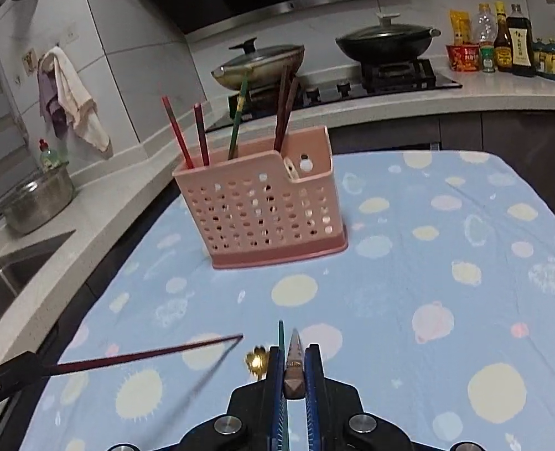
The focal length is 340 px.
- does the spot at pixel x=331, y=440 exceed 200 millimetres in distance from the camera
= no
- Give me the direct distance from the spot at pixel x=369, y=24 to the spot at pixel x=157, y=13. In millimeters, please.
= 812
- distance from camera to the spot at pixel x=301, y=159 (millimeters)?
= 429
- Has the spot at pixel x=160, y=425 got more than 200 millimetres of space between it and the camera?
= yes
- the depth at the spot at pixel x=344, y=426 (millimeters)?
= 73
- Estimate how far from the lens the spot at pixel x=157, y=13 is. In millimeters, please.
= 1090
- farther from camera: the spot at pixel x=357, y=276 than the spot at pixel x=369, y=24?
= no
